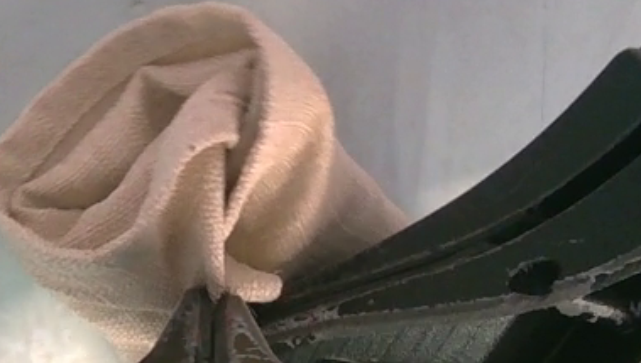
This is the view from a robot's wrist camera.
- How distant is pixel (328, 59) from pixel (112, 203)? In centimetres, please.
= 8.6
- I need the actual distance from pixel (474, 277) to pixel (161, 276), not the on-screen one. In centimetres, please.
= 6.0
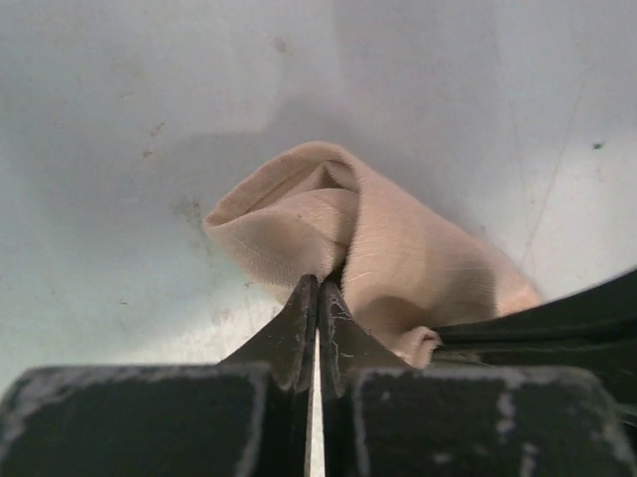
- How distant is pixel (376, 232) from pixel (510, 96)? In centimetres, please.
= 12.7
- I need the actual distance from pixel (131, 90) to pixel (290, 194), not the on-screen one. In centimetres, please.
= 6.2
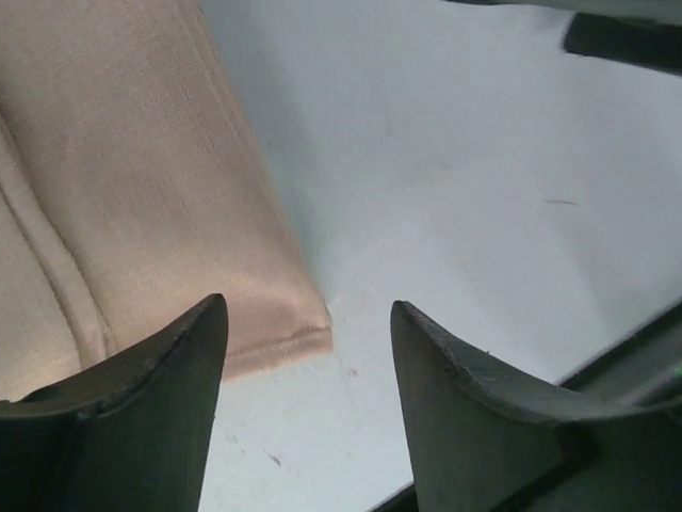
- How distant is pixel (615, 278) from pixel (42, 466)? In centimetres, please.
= 23.4
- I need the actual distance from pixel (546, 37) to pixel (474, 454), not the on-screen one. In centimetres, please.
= 17.3
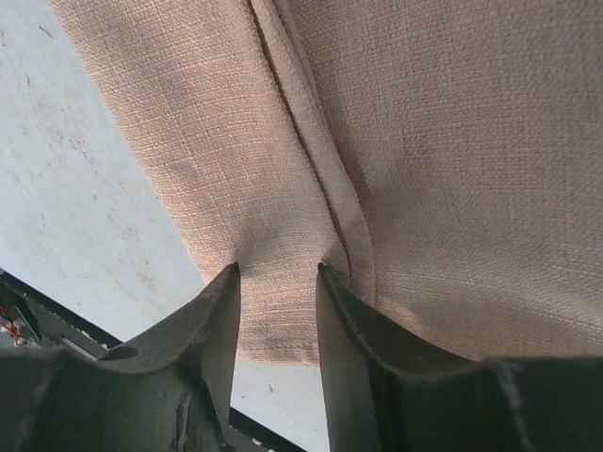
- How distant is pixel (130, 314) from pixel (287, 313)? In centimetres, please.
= 16.9
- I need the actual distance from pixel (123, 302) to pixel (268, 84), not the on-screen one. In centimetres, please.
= 22.2
